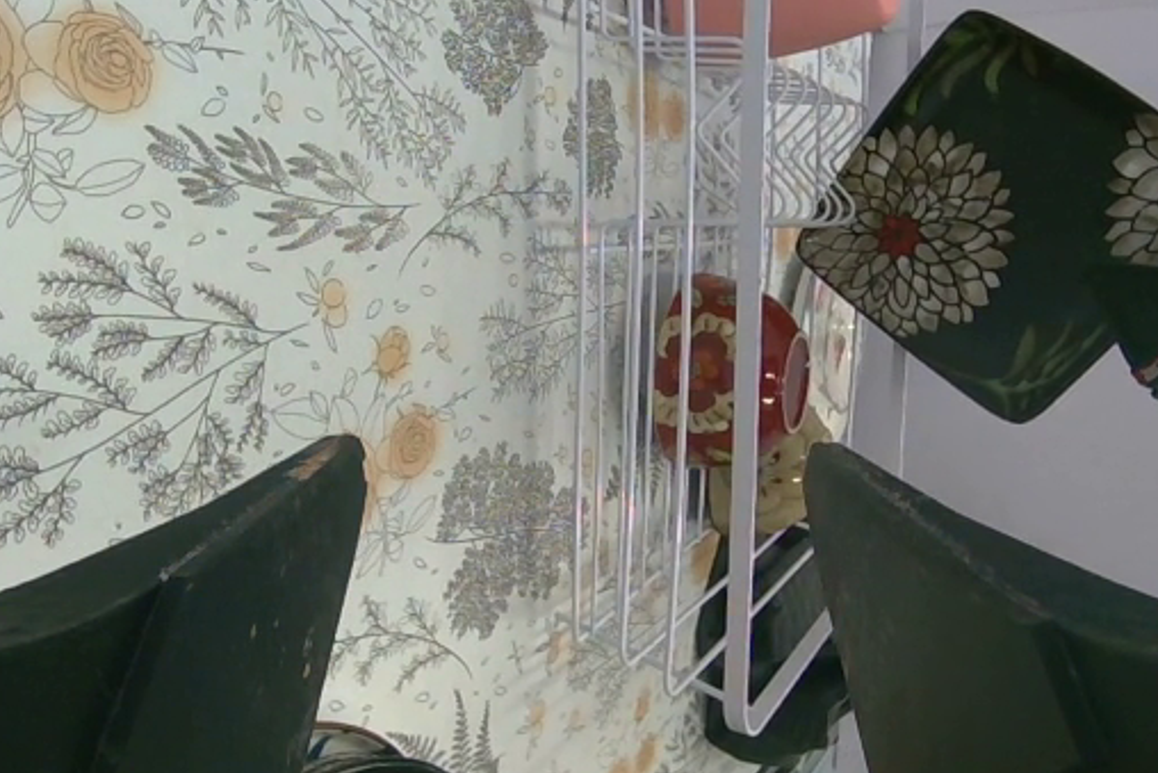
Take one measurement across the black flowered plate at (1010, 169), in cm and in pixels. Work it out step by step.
Physical size ≈ 19.4 cm
Edge pixels: (913, 354), (1115, 84)
Size in the image = √((1115 - 913)² + (354 - 84)²) = 337 px
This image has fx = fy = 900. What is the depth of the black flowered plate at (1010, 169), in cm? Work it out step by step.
Distance from the camera = focal length × physical size / size in the image = 900 × 19.4 / 337 = 51.8 cm
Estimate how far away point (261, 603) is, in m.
0.104
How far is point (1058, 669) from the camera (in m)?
0.069
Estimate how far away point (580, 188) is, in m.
0.432
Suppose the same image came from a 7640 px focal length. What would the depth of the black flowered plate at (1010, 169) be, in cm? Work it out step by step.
Distance from the camera = focal length × physical size / size in the image = 7640 × 19.4 / 337 = 439.8 cm
